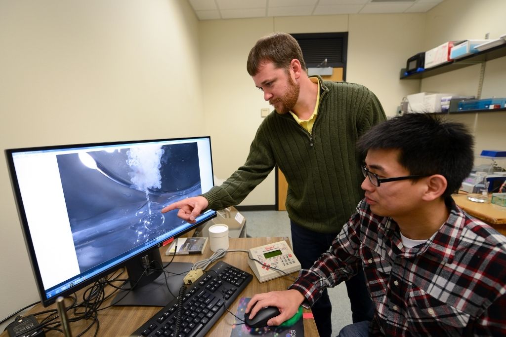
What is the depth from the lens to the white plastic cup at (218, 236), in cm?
106.0
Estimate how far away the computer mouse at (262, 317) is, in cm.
65.5
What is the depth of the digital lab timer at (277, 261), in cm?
92.2
